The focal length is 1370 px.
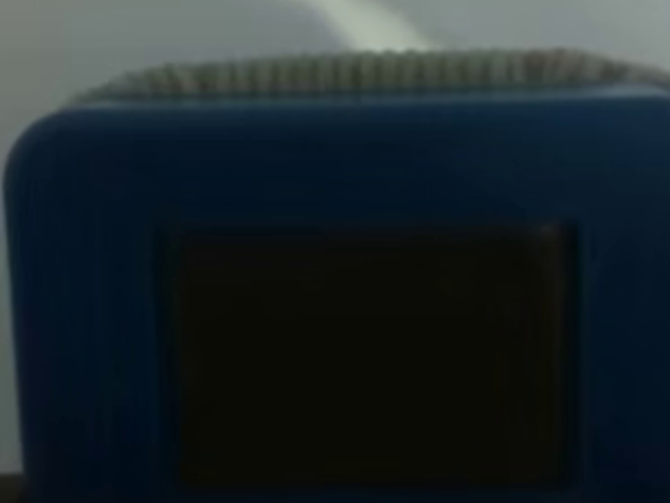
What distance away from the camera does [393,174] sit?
100 mm

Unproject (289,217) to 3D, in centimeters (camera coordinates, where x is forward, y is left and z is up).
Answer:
(10.1, 0.3, 0.2)

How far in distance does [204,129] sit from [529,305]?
0.03 meters

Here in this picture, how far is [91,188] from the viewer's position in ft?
0.33

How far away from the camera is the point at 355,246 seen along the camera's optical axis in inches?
3.97

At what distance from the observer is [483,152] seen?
0.10 metres

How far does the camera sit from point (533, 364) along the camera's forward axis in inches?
4.01

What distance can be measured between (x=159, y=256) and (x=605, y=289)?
0.03m

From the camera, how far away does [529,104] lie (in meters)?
0.10

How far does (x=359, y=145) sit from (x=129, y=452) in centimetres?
2.9

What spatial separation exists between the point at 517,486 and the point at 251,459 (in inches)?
0.79

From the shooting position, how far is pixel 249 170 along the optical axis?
100 millimetres

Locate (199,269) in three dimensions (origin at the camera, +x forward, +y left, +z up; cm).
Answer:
(10.2, 1.0, -0.1)

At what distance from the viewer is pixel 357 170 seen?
0.10 meters

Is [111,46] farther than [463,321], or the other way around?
[111,46]

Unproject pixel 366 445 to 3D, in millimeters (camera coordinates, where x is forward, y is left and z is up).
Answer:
(103, -2, -15)

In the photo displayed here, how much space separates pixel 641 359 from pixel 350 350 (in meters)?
0.02

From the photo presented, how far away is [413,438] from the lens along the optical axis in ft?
0.34

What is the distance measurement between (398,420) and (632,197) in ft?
0.08
